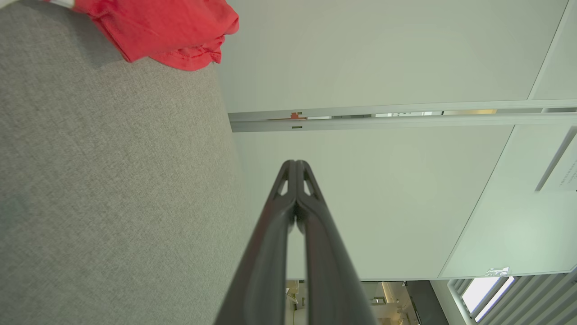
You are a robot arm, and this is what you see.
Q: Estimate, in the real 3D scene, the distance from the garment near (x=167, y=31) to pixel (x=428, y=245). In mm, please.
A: The garment near (x=167, y=31) and pixel (x=428, y=245) sit about 1326 mm from each other.
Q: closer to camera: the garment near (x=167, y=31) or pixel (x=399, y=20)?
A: Looking at the garment near (x=167, y=31) and pixel (x=399, y=20), what sits nearer the lens is the garment near (x=167, y=31).
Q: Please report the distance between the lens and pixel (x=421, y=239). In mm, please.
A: The depth of pixel (x=421, y=239) is 1057 mm.
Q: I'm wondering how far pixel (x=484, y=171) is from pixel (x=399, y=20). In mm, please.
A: A straight line from pixel (x=399, y=20) to pixel (x=484, y=171) would be 672 mm long.
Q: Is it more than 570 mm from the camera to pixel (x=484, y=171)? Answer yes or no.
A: yes
